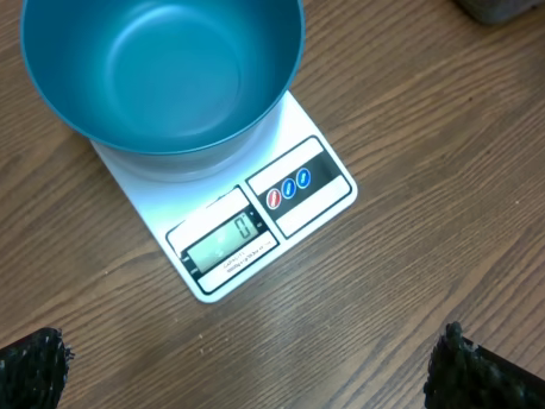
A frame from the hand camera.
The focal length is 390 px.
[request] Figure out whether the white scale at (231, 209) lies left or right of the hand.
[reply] left
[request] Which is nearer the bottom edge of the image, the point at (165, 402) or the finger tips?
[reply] the point at (165, 402)
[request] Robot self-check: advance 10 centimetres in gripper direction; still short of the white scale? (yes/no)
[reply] yes
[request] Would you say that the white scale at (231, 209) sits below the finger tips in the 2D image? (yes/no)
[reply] no
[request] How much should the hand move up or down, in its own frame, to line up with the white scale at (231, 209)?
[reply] 5.4 centimetres down
